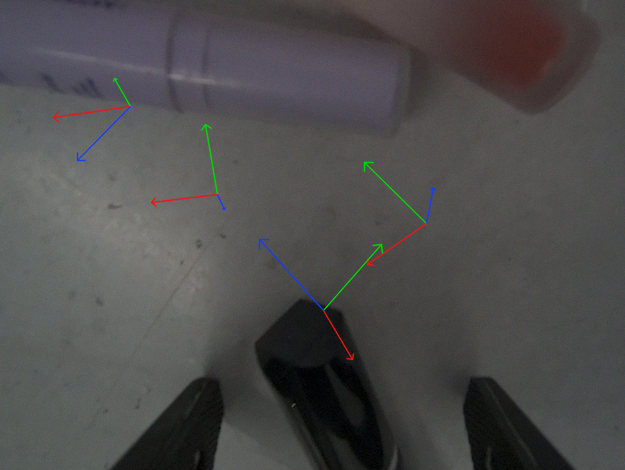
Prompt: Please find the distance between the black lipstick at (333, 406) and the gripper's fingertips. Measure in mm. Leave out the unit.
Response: 21

